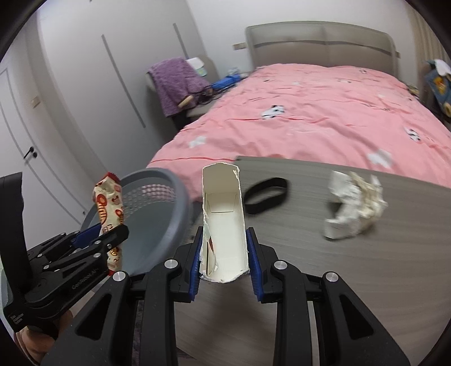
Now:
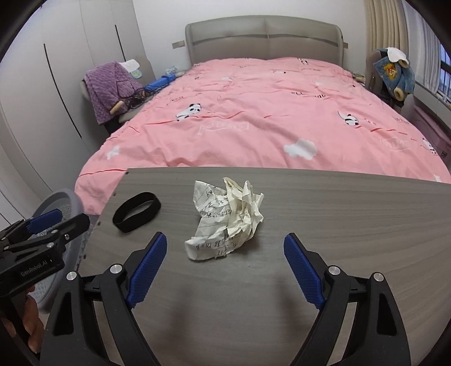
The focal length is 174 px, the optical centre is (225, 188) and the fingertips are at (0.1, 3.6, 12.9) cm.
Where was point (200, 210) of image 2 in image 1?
[341, 195]
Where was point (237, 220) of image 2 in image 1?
[366, 206]
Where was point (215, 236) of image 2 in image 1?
[354, 217]
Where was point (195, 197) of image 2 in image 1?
[333, 184]
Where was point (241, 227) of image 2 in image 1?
[373, 212]
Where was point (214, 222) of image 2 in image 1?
[355, 205]
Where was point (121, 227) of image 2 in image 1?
[248, 208]
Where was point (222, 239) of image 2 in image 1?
[357, 220]
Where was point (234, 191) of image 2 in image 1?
[365, 183]
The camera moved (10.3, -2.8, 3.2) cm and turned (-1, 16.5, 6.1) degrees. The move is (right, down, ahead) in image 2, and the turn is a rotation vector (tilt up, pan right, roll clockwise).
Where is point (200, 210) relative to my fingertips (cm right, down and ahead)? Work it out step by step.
Same point in image 1: (341, 195)
Lens distortion: too large to triangulate
Estimated depth ≈ 16.6 cm
Right of the camera = (x − centre x) × depth ÷ focal length = (200 − 225) × 16.6 ÷ 174 = -2.4 cm
Down from the camera = (y − centre y) × depth ÷ focal length = (210 − 188) × 16.6 ÷ 174 = 2.1 cm
Offset = (right, down, depth) − fingertips = (-2.4, 2.1, 16.6) − (0.1, 3.6, 12.9) = (-2.5, -1.5, 3.7) cm
Is that point where the fingertips would close? no
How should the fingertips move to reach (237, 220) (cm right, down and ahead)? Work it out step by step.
Same point in image 1: (366, 206)
Lens distortion: too large to triangulate
Estimated depth ≈ 15.0 cm
Right of the camera = (x − centre x) × depth ÷ focal length = (237 − 225) × 15.0 ÷ 174 = 1.0 cm
Down from the camera = (y − centre y) × depth ÷ focal length = (220 − 188) × 15.0 ÷ 174 = 2.8 cm
Offset = (right, down, depth) − fingertips = (1.0, 2.8, 15.0) − (0.1, 3.6, 12.9) = (0.9, -0.8, 2.1) cm
Is that point where the fingertips would close? no
